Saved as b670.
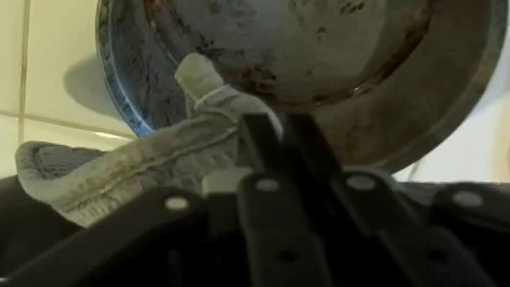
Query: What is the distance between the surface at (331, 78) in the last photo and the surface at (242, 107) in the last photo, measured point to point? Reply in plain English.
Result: 7.0 inches
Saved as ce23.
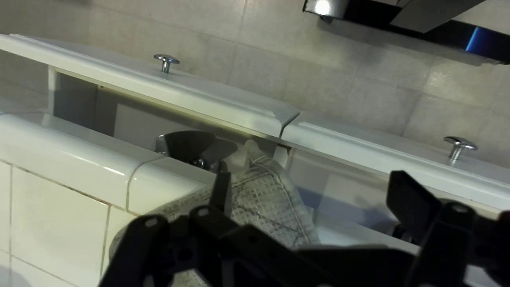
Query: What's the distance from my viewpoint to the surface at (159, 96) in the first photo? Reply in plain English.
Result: It's 12.4 inches away.
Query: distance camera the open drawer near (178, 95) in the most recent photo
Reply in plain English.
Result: About 11.8 inches from the camera.
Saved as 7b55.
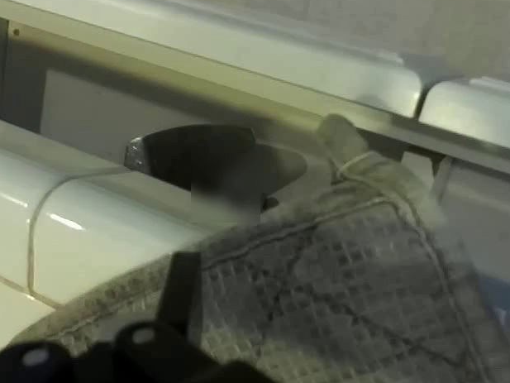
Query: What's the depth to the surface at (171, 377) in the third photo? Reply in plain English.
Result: Looks like 3.9 inches.
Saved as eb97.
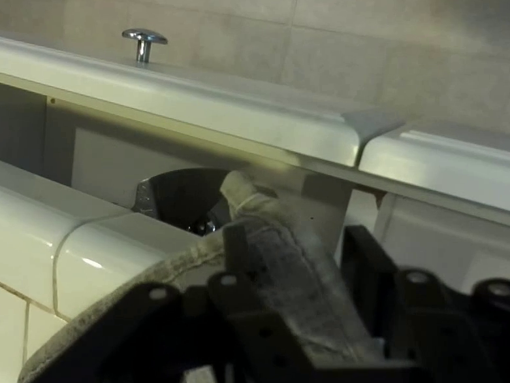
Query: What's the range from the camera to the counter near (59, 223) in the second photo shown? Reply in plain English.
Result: That's 11.4 inches.
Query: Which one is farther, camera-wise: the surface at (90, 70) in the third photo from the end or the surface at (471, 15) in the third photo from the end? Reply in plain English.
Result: That would be the surface at (471, 15) in the third photo from the end.
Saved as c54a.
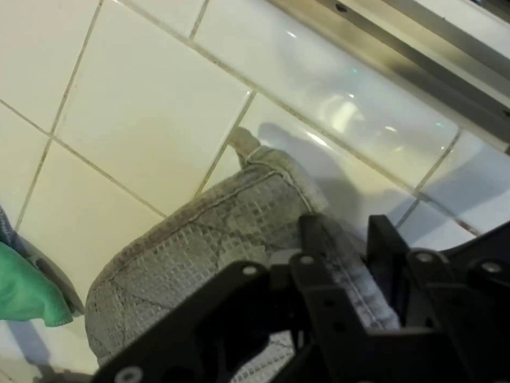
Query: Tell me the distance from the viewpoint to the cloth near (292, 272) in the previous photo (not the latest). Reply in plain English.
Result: That's 6.2 inches.
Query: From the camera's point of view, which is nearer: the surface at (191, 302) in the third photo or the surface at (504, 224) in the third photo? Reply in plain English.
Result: The surface at (191, 302) in the third photo is nearer the lens.
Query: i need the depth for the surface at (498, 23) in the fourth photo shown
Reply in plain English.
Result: The surface at (498, 23) in the fourth photo shown sits about 37.2 inches away.
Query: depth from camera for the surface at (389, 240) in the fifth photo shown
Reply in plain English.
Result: Depth: 5.6 inches.
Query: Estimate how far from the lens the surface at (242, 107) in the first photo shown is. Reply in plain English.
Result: Depth: 7.1 inches.
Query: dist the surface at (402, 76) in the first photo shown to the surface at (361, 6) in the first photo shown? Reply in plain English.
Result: The distance is about 1.6 inches.
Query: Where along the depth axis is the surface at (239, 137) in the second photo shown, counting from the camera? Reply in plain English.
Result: Maybe 16.6 inches.
